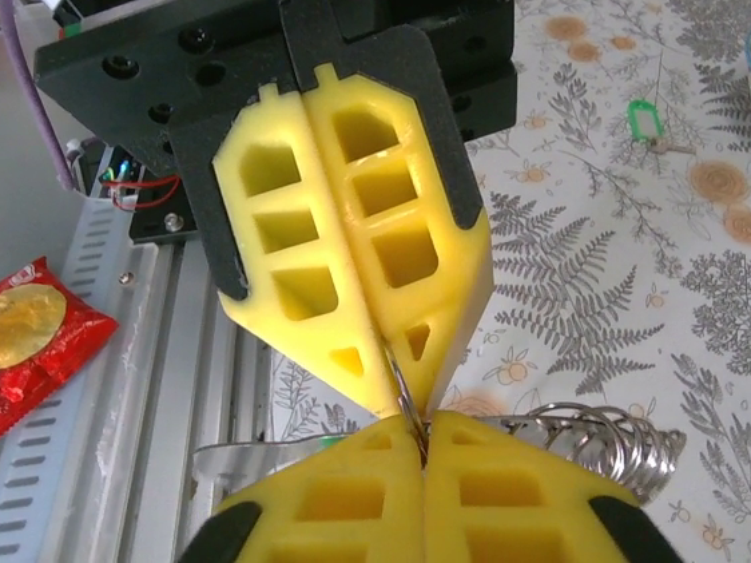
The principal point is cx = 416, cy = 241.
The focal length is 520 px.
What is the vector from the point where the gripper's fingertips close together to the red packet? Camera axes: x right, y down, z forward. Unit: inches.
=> -9.3, 0.9, 8.7
